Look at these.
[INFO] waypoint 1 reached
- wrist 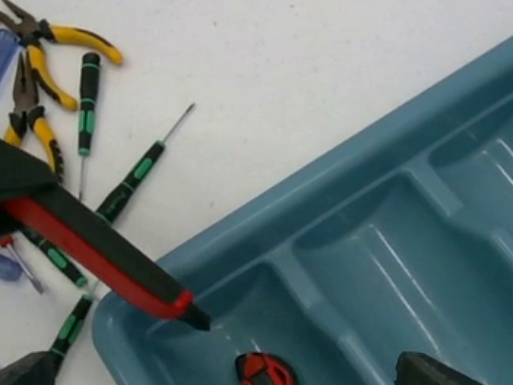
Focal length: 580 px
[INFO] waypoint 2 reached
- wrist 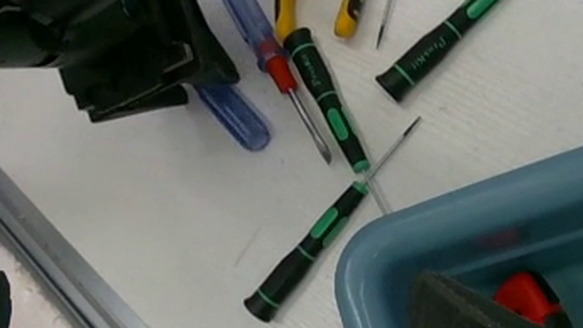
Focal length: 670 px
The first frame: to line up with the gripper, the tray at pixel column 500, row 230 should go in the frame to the left.
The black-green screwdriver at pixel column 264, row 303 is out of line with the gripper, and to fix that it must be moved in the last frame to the left.
